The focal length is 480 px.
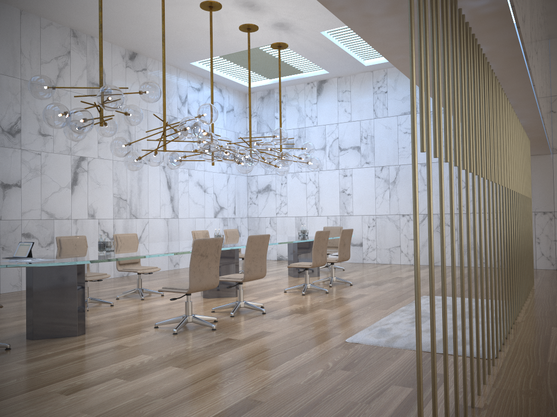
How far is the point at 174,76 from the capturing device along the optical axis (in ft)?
39.1

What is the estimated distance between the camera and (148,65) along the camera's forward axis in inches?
441

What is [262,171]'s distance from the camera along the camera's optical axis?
1424cm

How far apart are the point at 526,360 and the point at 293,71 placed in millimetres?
10261

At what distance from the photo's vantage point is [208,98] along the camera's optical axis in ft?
42.8

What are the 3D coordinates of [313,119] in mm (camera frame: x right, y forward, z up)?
(960, 13402, 2486)

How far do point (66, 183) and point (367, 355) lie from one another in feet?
23.8

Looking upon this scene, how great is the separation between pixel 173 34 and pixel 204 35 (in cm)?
61

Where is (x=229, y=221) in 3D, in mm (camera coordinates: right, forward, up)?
(-1397, 13690, -378)

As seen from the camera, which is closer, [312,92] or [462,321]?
[462,321]

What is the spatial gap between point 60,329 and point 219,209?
27.8ft

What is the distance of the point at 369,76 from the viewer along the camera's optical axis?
12.6 metres

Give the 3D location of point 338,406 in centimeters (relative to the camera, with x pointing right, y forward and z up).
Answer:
(38, 303, -125)

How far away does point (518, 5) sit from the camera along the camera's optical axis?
10.9ft

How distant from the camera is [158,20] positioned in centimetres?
914

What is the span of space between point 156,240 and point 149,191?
3.83 ft

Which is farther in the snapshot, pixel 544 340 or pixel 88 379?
pixel 544 340

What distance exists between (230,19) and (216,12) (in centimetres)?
41

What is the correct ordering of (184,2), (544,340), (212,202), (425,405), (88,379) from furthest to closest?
(212,202) > (184,2) > (544,340) > (88,379) > (425,405)

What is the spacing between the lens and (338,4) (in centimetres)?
296

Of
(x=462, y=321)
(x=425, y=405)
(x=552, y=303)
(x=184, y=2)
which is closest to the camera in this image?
(x=462, y=321)

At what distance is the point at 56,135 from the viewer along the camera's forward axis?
9117mm

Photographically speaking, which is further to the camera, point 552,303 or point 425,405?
point 552,303
